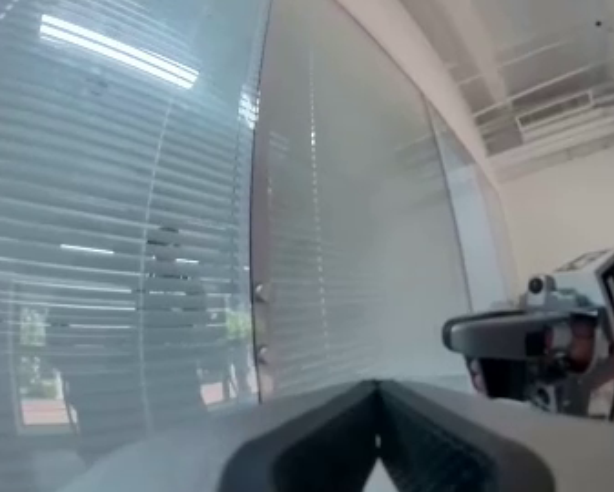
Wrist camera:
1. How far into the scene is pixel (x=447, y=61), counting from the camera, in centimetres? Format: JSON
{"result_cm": 216.2}
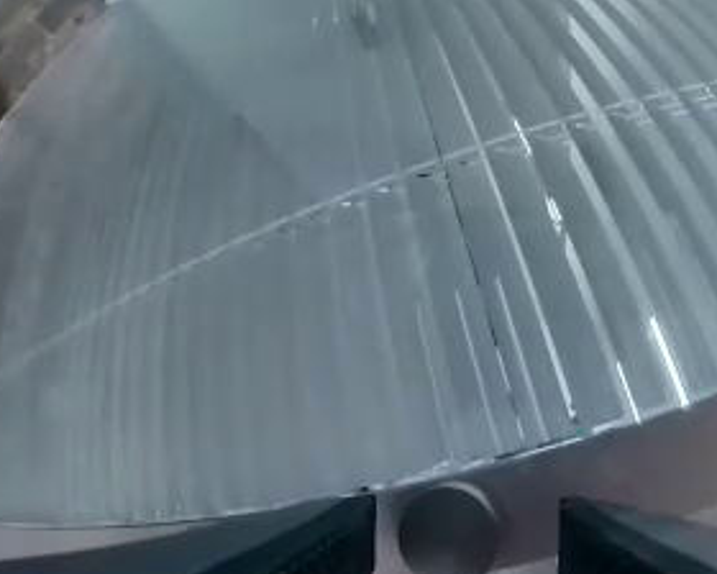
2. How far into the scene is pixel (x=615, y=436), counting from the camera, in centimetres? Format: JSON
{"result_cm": 9.4}
